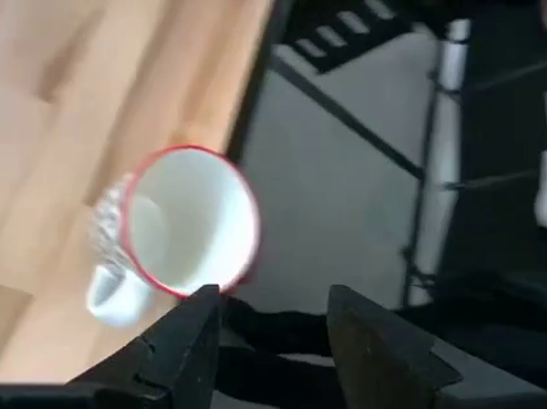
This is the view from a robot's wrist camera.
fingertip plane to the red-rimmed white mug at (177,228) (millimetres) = 148
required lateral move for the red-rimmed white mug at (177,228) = left
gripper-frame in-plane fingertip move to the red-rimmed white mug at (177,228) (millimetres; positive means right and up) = -51, -31
